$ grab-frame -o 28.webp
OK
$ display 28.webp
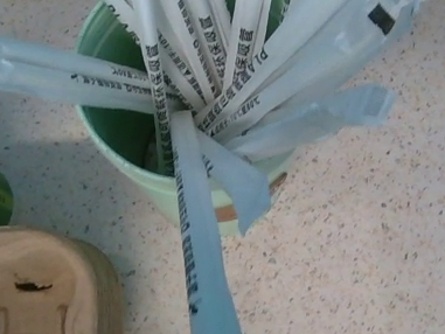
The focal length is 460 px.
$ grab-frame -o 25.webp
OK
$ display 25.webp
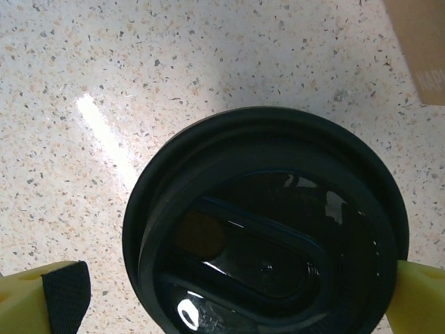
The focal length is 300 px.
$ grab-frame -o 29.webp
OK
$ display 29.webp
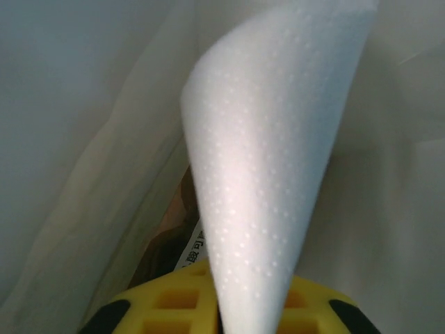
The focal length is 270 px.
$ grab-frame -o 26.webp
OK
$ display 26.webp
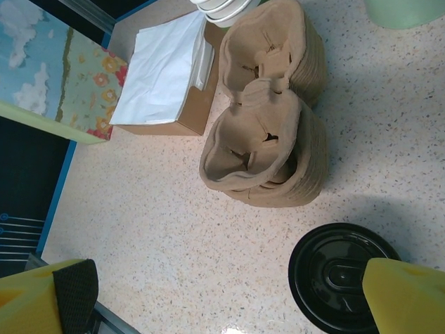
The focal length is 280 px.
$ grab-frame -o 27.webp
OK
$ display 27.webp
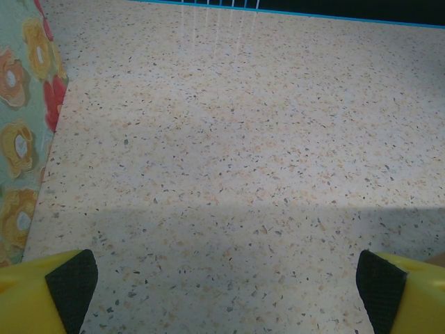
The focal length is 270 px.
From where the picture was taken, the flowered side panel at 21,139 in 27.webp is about 0.16 metres away.
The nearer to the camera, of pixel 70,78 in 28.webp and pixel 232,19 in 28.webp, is pixel 70,78 in 28.webp.
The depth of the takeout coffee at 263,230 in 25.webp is 0.08 metres.
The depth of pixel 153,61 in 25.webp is 0.19 metres.
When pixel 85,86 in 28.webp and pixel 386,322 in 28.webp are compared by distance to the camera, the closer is pixel 85,86 in 28.webp.
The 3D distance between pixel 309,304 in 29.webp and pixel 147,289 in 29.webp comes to 0.04 metres.
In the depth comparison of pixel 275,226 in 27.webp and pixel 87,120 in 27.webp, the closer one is pixel 275,226 in 27.webp.
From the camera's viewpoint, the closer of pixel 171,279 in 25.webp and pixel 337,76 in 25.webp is pixel 171,279 in 25.webp.
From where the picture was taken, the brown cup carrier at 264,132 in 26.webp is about 0.29 metres away.
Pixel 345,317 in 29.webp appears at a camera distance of 0.06 metres.
